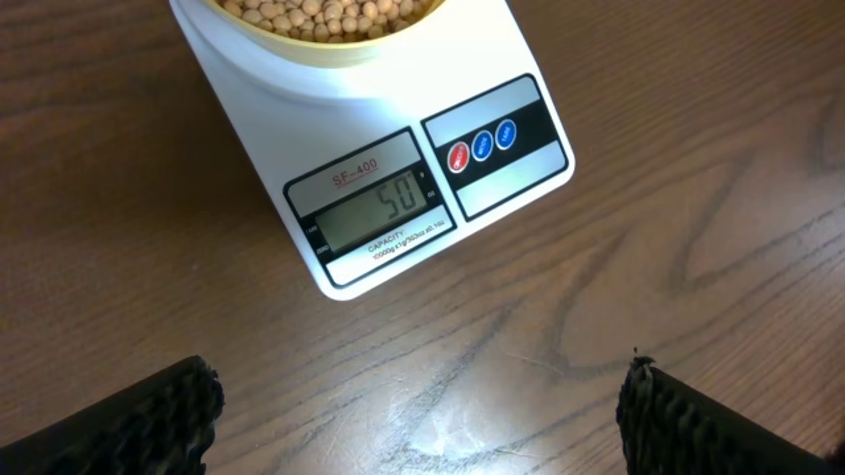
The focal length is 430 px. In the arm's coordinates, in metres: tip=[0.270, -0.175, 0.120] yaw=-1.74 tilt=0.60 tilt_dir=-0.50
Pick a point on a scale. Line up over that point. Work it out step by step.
Scale: pixel (383, 145)
Spot straight below the gripper: (368, 329)
Gap right in the image ≈ 0.002 m
Gap up in the image ≈ 0.089 m
Image right, in the arm's axes = (cos(yaw), sin(yaw)) = (cos(-1.74), sin(-1.74)) = (-0.168, -0.986)
Image up, in the arm's axes = (-sin(yaw), cos(yaw)) = (0.986, -0.168)
Move = gap right × image right + gap up × image up = 0.002 × (-0.168, -0.986) + 0.089 × (0.986, -0.168) = (0.087, -0.017) m
New position = tip + move = (0.270, -0.175) + (0.087, -0.017) = (0.357, -0.192) m
Distance to move = √(0.087² + (-0.017)²) = 0.089 m
Lined up already (within 0.02 m)? 0.089 ≥ 0.02, so no
